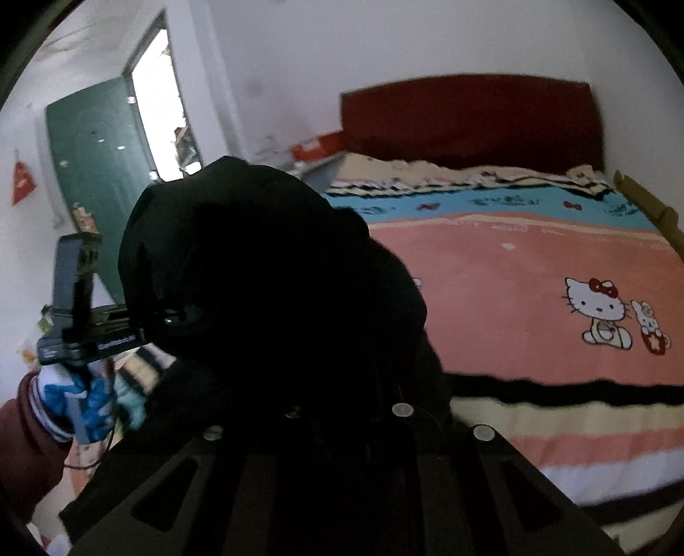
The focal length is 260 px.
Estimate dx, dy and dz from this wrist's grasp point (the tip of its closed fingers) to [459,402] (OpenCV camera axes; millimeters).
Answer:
(142, 105, 166)

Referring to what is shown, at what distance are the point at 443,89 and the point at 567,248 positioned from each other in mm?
1015

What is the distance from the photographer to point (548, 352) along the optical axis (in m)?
0.303

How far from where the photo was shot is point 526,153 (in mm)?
921

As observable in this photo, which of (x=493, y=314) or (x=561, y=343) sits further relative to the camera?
(x=493, y=314)

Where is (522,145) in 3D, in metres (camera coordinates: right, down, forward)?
(0.831, -0.698, 0.910)

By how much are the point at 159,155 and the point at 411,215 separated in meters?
2.007

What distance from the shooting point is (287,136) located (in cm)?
133.0

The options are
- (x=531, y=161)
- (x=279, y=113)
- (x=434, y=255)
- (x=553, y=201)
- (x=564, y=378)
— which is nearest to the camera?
(x=564, y=378)

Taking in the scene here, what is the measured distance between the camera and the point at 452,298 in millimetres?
464

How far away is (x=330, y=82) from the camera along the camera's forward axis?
4.083 feet

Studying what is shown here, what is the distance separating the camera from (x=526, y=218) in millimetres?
636

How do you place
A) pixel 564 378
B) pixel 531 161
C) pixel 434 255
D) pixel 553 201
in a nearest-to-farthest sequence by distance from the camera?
pixel 564 378 < pixel 434 255 < pixel 553 201 < pixel 531 161

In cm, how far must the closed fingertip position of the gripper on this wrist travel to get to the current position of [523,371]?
30.4

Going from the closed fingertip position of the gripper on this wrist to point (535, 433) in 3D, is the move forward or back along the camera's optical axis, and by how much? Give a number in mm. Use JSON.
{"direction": "forward", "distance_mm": 88}

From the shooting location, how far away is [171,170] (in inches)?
63.68

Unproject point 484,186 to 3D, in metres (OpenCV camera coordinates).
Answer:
(0.543, -0.416, 0.887)

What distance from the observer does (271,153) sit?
1.260 m

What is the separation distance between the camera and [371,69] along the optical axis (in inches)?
43.70

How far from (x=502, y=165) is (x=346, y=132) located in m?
0.882

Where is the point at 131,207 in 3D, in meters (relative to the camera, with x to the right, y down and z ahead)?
(-1.575, -0.606, 1.350)

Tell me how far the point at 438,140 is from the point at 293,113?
2.932ft

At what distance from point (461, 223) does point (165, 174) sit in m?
2.114

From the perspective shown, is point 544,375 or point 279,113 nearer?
point 544,375

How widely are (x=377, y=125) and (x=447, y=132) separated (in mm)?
386

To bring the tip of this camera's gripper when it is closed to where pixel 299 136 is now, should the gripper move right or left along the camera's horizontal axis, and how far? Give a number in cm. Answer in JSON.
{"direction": "left", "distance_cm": 30.4}
